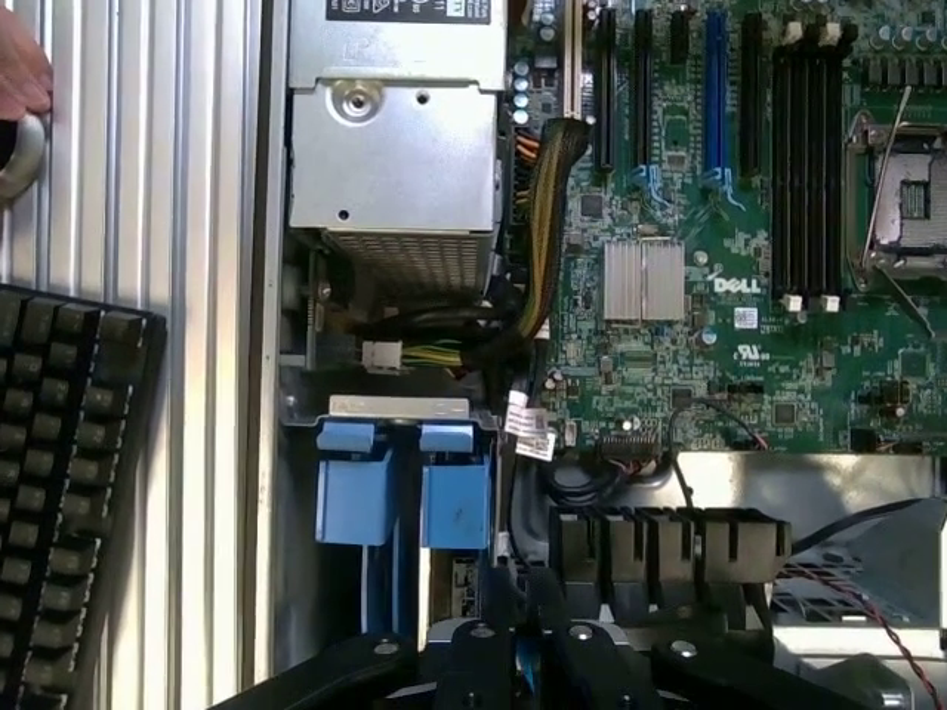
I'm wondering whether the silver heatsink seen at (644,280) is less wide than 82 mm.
Yes.
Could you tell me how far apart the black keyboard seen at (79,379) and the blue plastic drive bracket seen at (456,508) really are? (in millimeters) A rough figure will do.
Approximately 246 mm.
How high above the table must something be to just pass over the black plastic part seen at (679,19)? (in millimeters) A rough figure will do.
Approximately 24 mm.
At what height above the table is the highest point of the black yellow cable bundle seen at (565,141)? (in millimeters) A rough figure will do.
Approximately 102 mm.
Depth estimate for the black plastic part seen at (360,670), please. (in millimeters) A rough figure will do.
Approximately 93 mm.
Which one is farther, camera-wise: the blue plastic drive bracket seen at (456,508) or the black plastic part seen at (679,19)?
The black plastic part.
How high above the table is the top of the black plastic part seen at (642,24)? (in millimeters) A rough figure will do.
Approximately 28 mm.
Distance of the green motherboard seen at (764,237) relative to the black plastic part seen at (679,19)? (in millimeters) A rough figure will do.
Approximately 129 mm.
